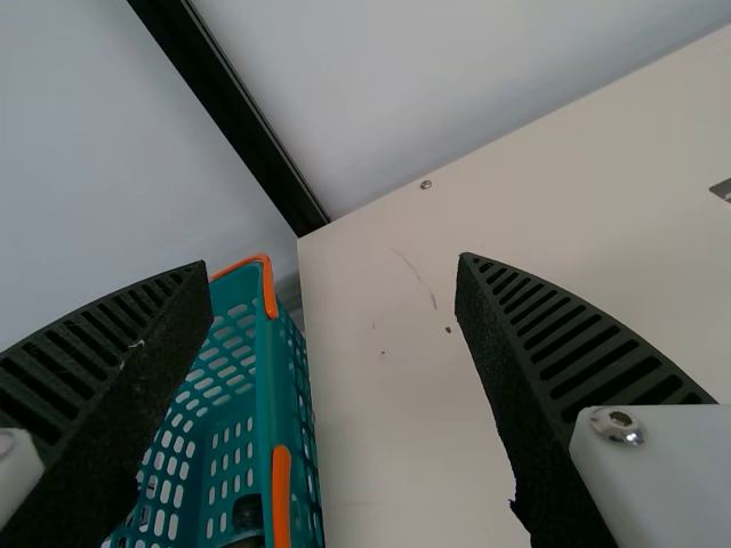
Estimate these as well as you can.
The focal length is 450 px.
- viewer distance to the black post @ [246, 120] (cm): 45
- teal basket in view: 1
- depth to pixel [677, 95] (cm): 44
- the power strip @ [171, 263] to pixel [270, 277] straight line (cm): not visible
